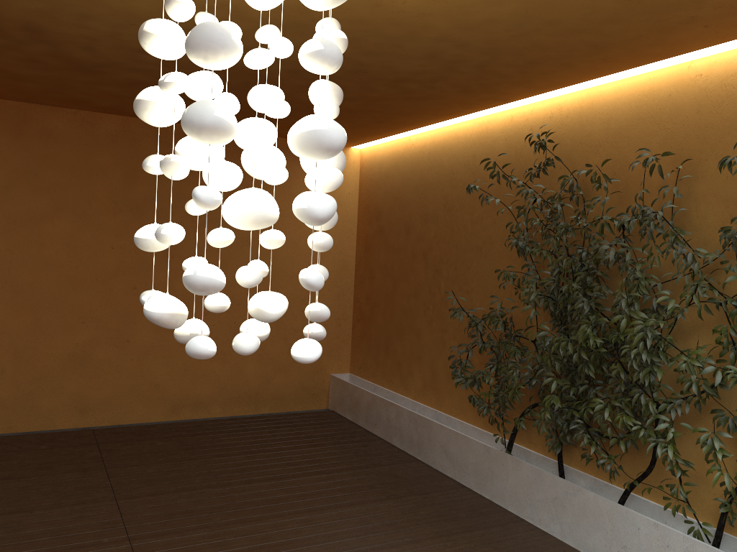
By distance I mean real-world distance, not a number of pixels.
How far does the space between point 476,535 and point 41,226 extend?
4.60m

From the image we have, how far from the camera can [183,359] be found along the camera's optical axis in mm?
6509

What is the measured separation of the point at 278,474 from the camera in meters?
5.07

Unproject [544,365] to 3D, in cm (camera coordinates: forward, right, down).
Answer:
(400, 110, 56)

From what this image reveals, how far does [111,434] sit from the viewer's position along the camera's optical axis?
5887mm

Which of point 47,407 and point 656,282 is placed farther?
point 47,407

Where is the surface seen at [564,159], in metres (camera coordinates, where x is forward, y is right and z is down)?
(4.52, 1.39, -0.83)

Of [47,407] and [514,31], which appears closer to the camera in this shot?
[514,31]

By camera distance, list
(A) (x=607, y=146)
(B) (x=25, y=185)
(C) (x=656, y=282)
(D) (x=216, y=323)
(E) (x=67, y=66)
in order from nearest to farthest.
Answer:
(C) (x=656, y=282) < (A) (x=607, y=146) < (E) (x=67, y=66) < (B) (x=25, y=185) < (D) (x=216, y=323)

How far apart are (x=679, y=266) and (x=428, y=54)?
1.92 metres

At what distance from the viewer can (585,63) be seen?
3827mm

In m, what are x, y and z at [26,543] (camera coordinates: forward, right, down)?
(3.72, -1.99, 1.56)

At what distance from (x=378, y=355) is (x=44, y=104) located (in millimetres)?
4010

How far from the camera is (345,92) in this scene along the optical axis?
4.80 meters

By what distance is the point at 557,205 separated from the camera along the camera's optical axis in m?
4.14

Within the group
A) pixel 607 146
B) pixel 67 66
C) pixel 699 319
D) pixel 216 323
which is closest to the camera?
pixel 699 319

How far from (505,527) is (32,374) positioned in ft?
14.4

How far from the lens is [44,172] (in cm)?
583

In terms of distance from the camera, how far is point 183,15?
1688 mm

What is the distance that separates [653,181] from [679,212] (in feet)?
0.88

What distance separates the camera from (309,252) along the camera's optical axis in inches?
280

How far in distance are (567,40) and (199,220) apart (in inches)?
166
